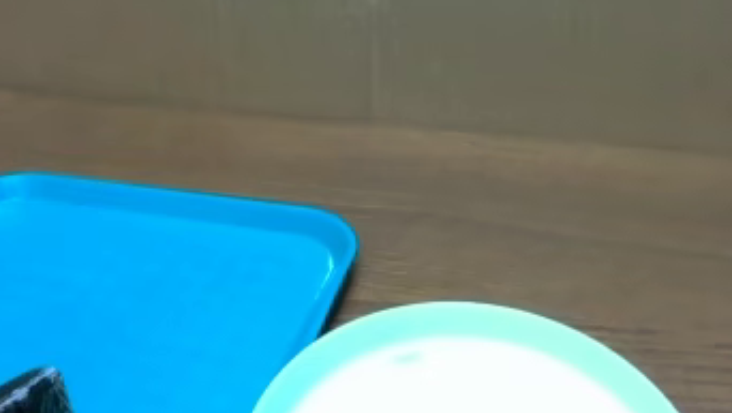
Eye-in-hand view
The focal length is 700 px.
> Distance to the spot at pixel (544, 309) exceeds distance to the spot at pixel (534, 334) by how much? A rough figure will do.
6 cm
> Is the spot at pixel (559, 48) in front of the tray near (46, 281), as seen from the camera?
no
> Distance of the tray near (46, 281) relative to the spot at pixel (215, 242)? A rough figure will do.
10 cm
> Say the depth of the spot at pixel (688, 88). A rough figure will do.
56 cm
> What's the distance from my viewpoint to the spot at pixel (658, 31)? A rough figure will do.
54 cm
